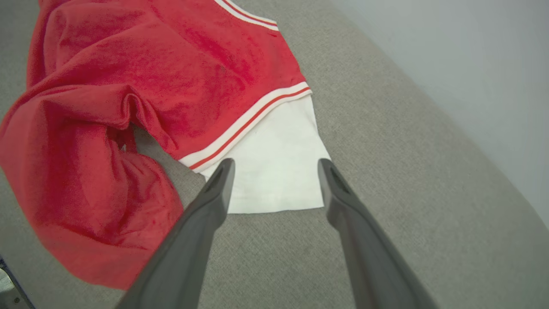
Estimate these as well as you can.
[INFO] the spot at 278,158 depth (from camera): 208 millimeters
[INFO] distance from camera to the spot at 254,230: 189 millimeters
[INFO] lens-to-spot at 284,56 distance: 253 millimeters
